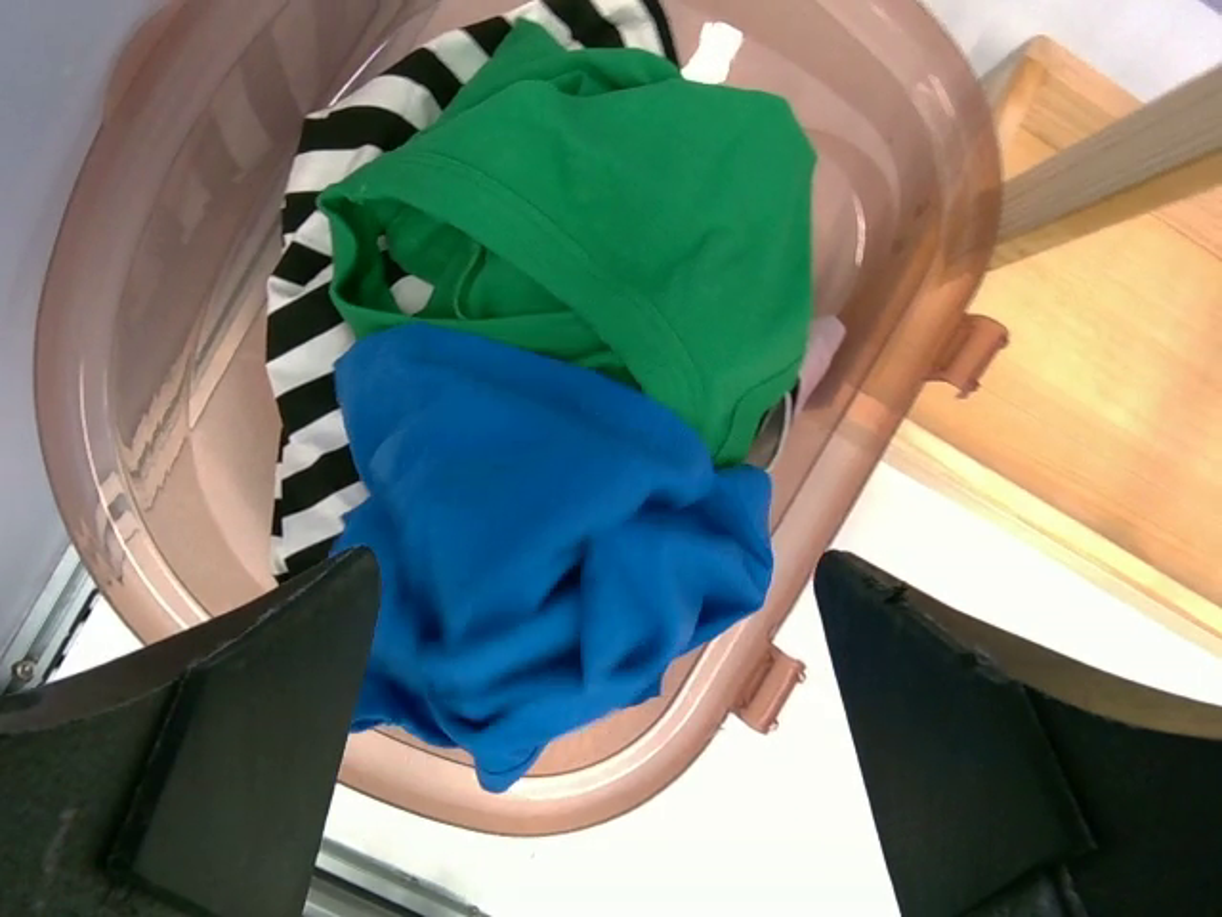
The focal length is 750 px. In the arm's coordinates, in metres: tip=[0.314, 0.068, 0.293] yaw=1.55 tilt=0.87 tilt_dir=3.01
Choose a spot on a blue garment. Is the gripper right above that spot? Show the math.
Blue garment: pixel (558, 533)
Where the gripper would land: (562, 518)
Error right in the image ≈ -0.001 m
Error up in the image ≈ -0.005 m
Image right, in the arm's axes = (cos(yaw), sin(yaw)) = (cos(1.55), sin(1.55)) = (0.021, 1.000)
Image up, in the arm's axes = (-sin(yaw), cos(yaw)) = (-1.000, 0.021)
Move = error right · image right + error up · image up = -0.001 · (0.021, 1.000) + (-0.005) · (-1.000, 0.021) = (0.005, -0.001) m
New position = tip + move = (0.314, 0.068) + (0.005, -0.001) = (0.319, 0.067) m
Length of the move = √(0.005² + (-0.001)²) = 0.005 m
Lined up (within 0.02 m)? 0.005 < 0.02, so yes
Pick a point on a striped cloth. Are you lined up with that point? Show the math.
Striped cloth: pixel (375, 119)
Where the gripper would land: (562, 518)
Error right in the image ≈ -0.086 m
Error up in the image ≈ 0.183 m
Image right, in the arm's axes = (cos(yaw), sin(yaw)) = (cos(1.55), sin(1.55)) = (0.021, 1.000)
Image up, in the arm's axes = (-sin(yaw), cos(yaw)) = (-1.000, 0.021)
Move = error right · image right + error up · image up = -0.086 · (0.021, 1.000) + 0.183 · (-1.000, 0.021) = (-0.185, -0.082) m
New position = tip + move = (0.314, 0.068) + (-0.185, -0.082) = (0.129, -0.014) m
Length of the move = √((-0.185)² + (-0.082)²) = 0.202 m
Lined up (within 0.02 m)? 0.202 ≥ 0.02, so no
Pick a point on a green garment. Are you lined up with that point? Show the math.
Green garment: pixel (600, 211)
Where the gripper would land: (562, 518)
Error right in the image ≈ 0.015 m
Error up in the image ≈ 0.118 m
Image right, in the arm's axes = (cos(yaw), sin(yaw)) = (cos(1.55), sin(1.55)) = (0.021, 1.000)
Image up, in the arm's axes = (-sin(yaw), cos(yaw)) = (-1.000, 0.021)
Move = error right · image right + error up · image up = 0.015 · (0.021, 1.000) + 0.118 · (-1.000, 0.021) = (-0.118, 0.017) m
New position = tip + move = (0.314, 0.068) + (-0.118, 0.017) = (0.196, 0.085) m
Length of the move = √((-0.118)² + 0.017²) = 0.119 m
Lined up (within 0.02 m)? 0.119 ≥ 0.02, so no
